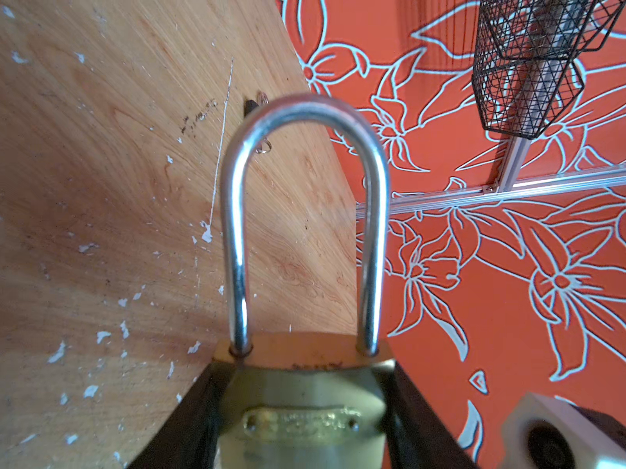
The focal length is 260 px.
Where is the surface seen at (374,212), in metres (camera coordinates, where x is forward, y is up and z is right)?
(0.072, 0.006, 0.016)

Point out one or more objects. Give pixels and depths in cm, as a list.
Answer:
- brass padlock [304,390]: 7.3 cm

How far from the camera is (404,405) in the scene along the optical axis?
71mm

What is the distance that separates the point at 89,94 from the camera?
0.130 metres

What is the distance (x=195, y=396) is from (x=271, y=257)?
0.733 feet

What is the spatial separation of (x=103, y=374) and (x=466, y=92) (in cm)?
64.5

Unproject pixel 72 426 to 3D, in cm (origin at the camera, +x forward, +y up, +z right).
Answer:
(11.4, -8.0, -10.7)

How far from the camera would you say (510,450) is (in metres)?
0.133

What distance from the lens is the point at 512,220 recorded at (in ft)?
2.342

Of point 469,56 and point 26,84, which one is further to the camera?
point 469,56

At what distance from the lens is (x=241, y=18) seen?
0.913 ft

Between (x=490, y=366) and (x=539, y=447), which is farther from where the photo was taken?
(x=490, y=366)

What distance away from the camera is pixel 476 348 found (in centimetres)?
63.2

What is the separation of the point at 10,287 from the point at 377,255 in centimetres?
14.0

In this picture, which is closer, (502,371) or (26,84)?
(26,84)

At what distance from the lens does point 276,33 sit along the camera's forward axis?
36.6 cm

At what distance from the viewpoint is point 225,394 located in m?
0.074

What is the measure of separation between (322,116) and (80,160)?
0.438ft
